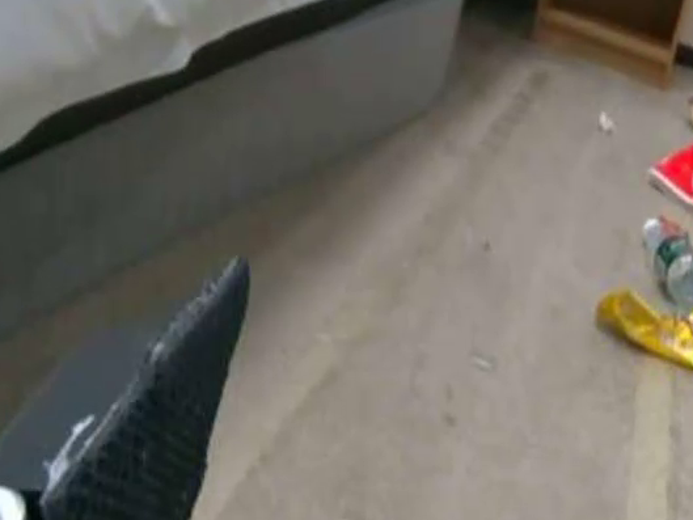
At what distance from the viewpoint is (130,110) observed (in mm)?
692

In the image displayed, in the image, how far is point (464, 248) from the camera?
89.6 cm

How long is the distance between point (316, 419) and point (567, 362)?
31.8cm

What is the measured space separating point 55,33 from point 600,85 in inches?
54.61

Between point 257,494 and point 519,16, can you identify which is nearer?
point 257,494

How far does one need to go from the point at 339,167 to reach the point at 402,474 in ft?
1.673

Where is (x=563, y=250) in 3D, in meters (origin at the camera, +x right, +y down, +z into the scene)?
(0.326, -0.010, 0.929)

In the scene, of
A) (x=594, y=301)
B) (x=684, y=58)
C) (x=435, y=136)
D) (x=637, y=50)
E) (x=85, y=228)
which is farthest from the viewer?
(x=684, y=58)

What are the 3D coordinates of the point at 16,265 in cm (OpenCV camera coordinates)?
(-30.9, 0.4, 65.5)

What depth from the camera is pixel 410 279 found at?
821mm

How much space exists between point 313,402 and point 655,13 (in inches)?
62.77

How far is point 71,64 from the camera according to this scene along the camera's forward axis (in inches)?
18.20

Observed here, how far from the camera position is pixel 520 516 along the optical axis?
1.866 feet

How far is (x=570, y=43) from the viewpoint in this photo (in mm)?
1720

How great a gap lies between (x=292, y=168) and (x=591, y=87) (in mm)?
913

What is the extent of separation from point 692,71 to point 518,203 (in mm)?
1152

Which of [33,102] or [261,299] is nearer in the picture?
[33,102]

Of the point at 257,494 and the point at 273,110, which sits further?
the point at 273,110

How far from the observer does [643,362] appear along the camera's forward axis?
0.761 metres

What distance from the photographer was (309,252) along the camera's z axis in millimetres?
835

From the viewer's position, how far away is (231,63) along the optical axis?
72.8 cm

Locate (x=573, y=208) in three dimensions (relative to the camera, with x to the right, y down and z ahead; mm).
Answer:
(379, -64, 1036)

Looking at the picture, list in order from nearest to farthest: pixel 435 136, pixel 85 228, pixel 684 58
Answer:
pixel 85 228 → pixel 435 136 → pixel 684 58
